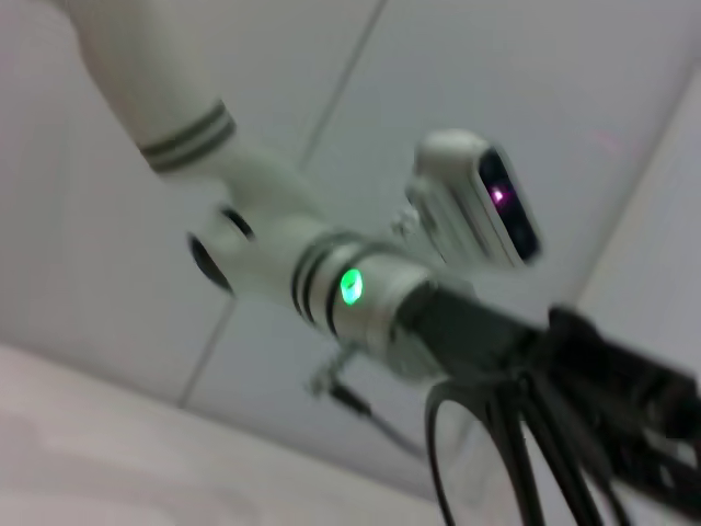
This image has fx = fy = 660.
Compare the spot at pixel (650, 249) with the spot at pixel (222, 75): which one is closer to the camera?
the spot at pixel (222, 75)
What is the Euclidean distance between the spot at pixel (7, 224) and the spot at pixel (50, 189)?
54 millimeters
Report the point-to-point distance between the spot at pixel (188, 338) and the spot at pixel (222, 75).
278 millimeters
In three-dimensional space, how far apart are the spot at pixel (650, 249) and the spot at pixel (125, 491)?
633 millimeters
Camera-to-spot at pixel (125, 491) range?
523 millimeters
